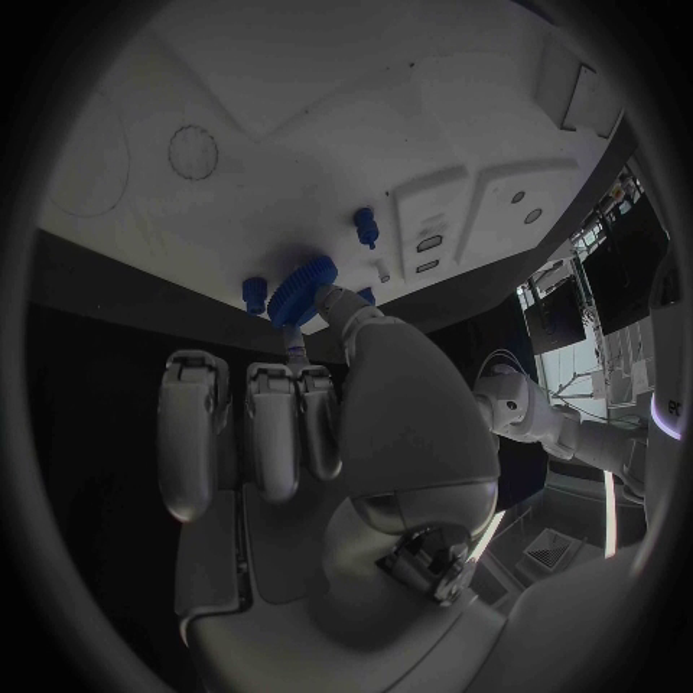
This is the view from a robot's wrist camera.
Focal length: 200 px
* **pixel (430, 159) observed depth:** 0.085 meters
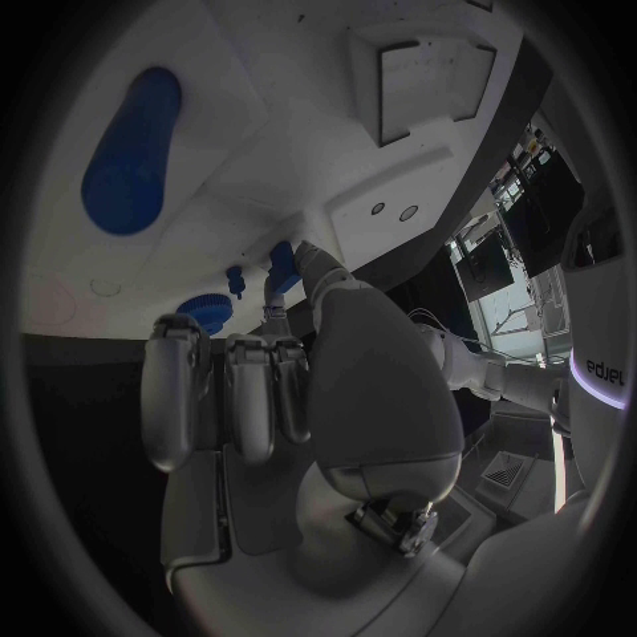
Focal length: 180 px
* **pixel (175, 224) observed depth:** 0.072 meters
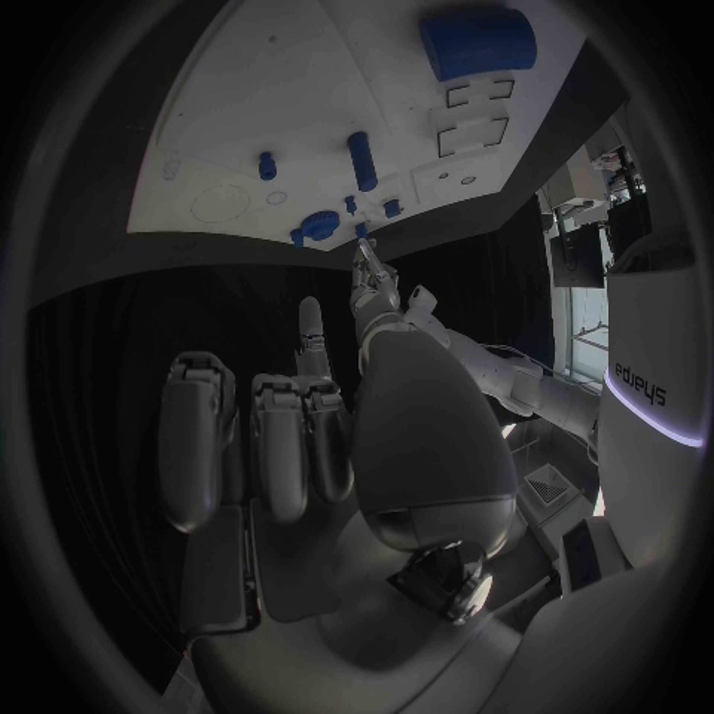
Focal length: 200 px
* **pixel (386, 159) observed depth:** 0.175 meters
